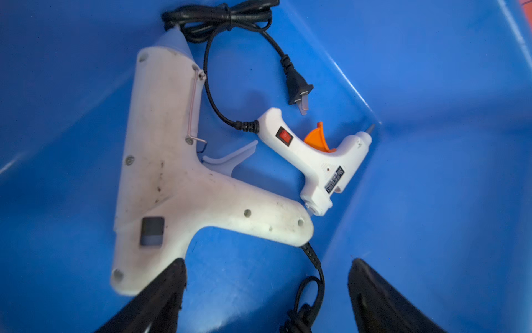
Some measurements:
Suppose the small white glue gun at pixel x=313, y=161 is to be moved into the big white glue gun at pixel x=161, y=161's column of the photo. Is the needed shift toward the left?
yes
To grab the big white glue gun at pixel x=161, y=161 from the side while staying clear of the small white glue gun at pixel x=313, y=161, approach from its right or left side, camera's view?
left
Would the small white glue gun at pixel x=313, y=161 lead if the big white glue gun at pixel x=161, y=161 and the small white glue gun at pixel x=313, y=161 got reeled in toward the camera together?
no
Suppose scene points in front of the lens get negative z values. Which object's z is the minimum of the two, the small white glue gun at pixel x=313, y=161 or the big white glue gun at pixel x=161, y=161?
the small white glue gun
